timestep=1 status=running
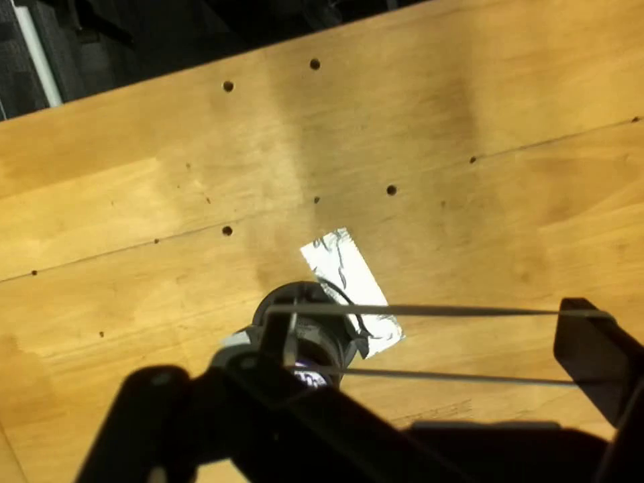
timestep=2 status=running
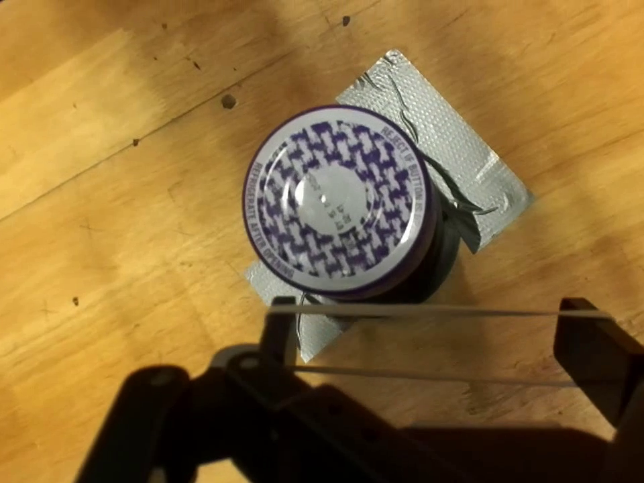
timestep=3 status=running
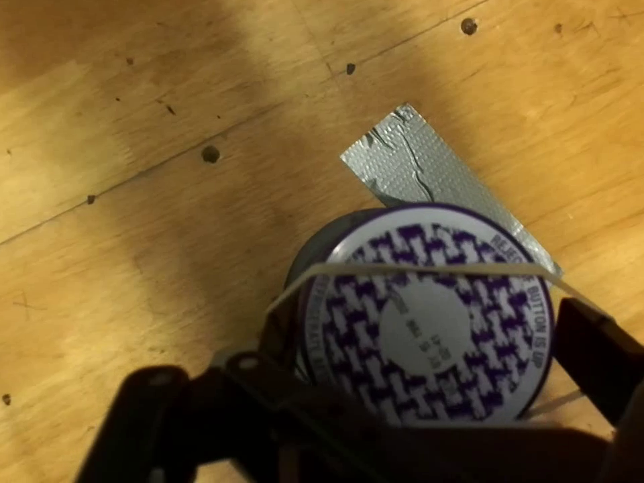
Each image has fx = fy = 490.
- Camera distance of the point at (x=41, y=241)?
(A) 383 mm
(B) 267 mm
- B
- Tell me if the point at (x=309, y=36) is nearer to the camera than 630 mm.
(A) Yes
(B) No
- A
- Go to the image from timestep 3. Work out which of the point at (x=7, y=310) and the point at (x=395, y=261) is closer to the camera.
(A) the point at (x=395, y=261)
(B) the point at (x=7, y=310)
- A
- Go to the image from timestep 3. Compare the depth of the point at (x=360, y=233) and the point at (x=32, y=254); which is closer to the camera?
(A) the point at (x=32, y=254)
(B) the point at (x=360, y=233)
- B
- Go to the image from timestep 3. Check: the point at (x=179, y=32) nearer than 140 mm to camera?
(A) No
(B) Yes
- A
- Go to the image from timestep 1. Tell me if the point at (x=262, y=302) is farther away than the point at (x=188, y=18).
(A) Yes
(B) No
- B
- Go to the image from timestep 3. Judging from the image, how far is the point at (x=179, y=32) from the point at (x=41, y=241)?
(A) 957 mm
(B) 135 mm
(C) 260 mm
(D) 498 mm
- B
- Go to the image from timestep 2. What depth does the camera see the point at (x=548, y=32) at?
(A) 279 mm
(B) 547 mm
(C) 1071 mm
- A
